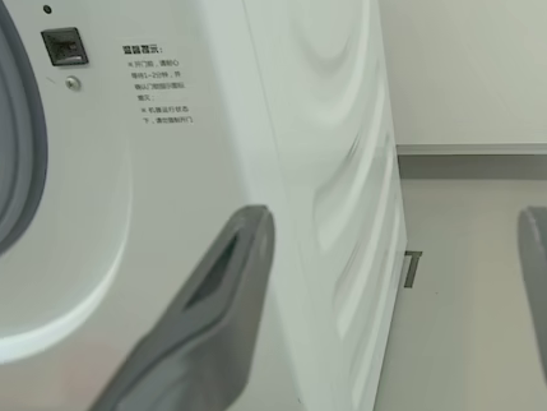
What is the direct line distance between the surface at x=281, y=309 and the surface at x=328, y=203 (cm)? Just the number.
12.1
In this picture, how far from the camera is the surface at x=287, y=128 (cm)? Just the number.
41.7
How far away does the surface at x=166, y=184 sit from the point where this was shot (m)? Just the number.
0.375
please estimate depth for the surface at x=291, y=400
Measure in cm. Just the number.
45.8
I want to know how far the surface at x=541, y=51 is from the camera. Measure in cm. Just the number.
84.8
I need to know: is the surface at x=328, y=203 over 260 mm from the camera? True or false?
True.
